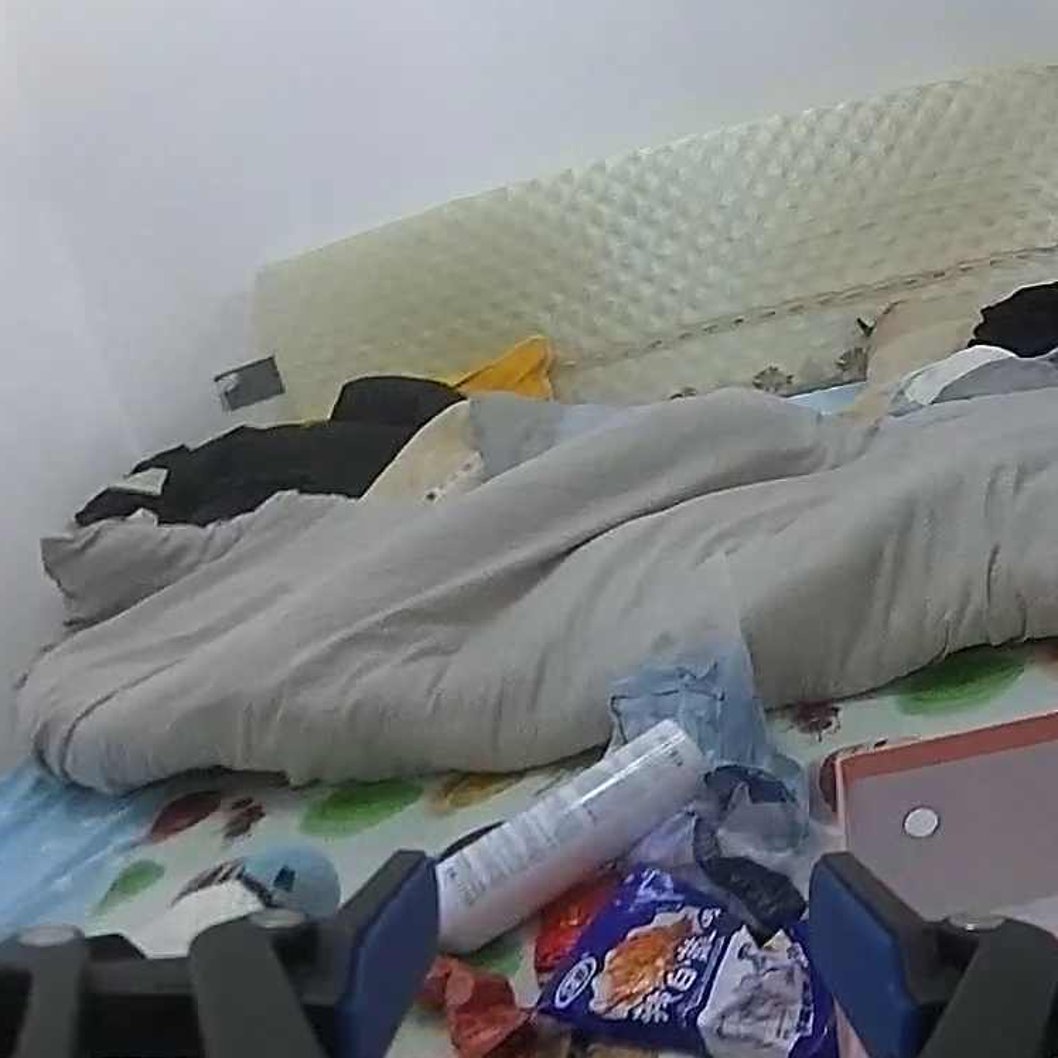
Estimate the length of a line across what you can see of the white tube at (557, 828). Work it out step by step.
Real span ≈ 5.6 cm
Edges: (538, 799), (588, 873)
Span in pixels = √((588 − 538)² + (873 − 799)²) = 89 px
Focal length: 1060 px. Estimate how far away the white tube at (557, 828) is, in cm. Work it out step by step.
Depth = focal length × real span / span in pixels = 1060 × 5.6 / 89 = 66.7 cm
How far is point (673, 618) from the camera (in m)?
0.812
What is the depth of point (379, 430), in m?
1.658
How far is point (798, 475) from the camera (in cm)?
103.2
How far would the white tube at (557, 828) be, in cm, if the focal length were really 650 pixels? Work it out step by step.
Depth = focal length × real span / span in pixels = 650 × 5.6 / 89 = 40.9 cm
